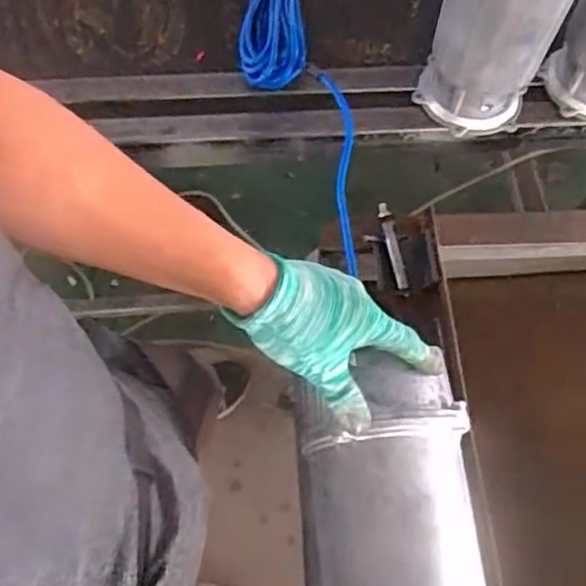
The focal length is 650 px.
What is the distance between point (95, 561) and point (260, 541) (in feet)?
3.560

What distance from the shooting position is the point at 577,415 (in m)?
0.769

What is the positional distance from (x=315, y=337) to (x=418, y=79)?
1.521 ft

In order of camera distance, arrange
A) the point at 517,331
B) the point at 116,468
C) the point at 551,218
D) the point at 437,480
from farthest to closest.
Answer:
the point at 517,331 → the point at 551,218 → the point at 437,480 → the point at 116,468

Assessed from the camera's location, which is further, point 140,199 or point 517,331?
point 517,331

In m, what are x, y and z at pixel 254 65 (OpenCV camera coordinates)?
(-0.046, -0.274, 0.753)

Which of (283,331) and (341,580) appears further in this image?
(341,580)

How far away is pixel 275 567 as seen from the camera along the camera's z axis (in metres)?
1.343

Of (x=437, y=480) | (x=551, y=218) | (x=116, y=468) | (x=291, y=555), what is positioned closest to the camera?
(x=116, y=468)

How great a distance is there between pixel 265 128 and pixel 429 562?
0.491 meters

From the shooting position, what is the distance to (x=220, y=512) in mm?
1387

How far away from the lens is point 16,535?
28.1 cm

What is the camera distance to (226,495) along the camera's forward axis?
4.551 feet

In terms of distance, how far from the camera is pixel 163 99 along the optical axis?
2.595 feet

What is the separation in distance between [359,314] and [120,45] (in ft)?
1.798

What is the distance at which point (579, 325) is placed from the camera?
778 mm

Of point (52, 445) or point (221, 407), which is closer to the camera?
point (52, 445)

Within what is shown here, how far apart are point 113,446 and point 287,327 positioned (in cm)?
14.6

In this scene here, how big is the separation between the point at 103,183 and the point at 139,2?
51.0cm

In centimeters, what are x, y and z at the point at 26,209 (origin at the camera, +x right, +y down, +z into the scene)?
(-17.0, -5.5, 41.3)

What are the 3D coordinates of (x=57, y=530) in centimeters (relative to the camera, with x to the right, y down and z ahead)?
(-10.6, 10.6, 30.8)

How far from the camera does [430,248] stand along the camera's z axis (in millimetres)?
667

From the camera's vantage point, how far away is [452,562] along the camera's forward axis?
0.488 metres
